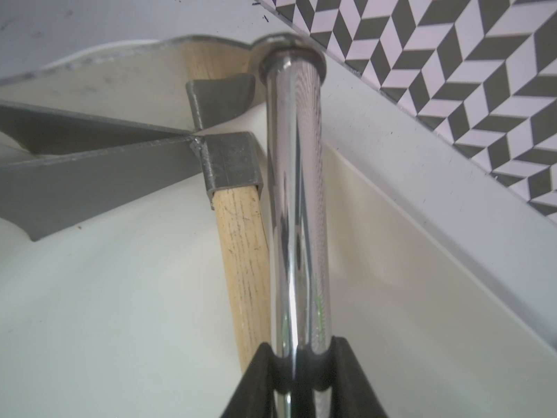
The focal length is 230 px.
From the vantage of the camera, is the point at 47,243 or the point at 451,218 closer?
the point at 47,243

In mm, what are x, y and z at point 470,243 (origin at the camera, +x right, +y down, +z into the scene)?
(198, 33, 240)

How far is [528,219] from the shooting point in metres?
0.266

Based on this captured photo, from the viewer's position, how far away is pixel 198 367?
136 millimetres

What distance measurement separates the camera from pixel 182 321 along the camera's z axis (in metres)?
0.142

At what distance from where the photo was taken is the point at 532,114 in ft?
0.714

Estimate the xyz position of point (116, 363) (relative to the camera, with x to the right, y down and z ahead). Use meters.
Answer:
(-0.091, 0.081, 0.129)

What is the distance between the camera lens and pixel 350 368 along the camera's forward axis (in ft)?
0.241

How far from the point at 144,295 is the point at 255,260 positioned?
0.253 ft

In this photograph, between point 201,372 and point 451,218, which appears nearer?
point 201,372

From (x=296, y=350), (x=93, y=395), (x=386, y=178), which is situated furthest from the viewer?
(x=386, y=178)

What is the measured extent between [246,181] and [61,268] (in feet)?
0.399

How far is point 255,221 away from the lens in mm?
125

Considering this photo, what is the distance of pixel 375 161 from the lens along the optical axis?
25.0 centimetres

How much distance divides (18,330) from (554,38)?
0.403m

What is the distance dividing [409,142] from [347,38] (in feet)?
0.419

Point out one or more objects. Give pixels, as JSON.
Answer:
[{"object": "small hoe", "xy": [297, 217]}]

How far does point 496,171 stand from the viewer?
0.861ft
